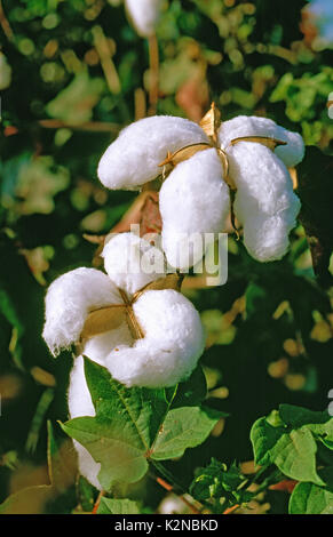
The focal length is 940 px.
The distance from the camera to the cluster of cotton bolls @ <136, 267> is 37.3 cm.
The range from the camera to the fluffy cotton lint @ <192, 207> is 34.6 cm.
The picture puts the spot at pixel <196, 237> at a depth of 34.8 cm.
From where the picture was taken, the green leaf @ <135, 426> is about 37.3 cm away.
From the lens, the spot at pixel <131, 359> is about 34.2 cm away.
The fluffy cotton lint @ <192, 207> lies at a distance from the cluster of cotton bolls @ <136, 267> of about 4.1 cm.
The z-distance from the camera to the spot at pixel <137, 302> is 36.5 cm.
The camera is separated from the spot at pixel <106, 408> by 36.4 cm.
